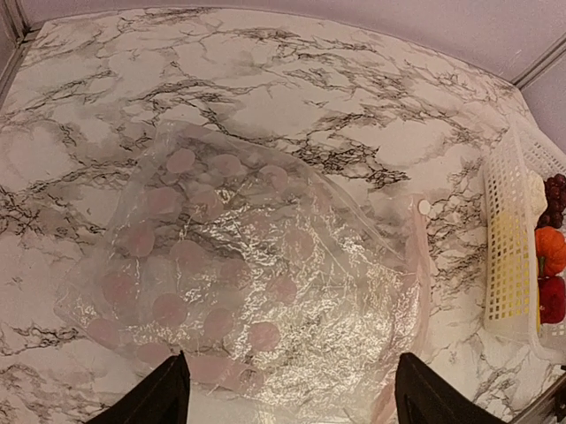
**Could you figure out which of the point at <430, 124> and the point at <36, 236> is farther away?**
The point at <430, 124>

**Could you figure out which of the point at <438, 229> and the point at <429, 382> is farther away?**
The point at <438, 229>

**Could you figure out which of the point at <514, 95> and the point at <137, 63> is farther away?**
The point at <514, 95>

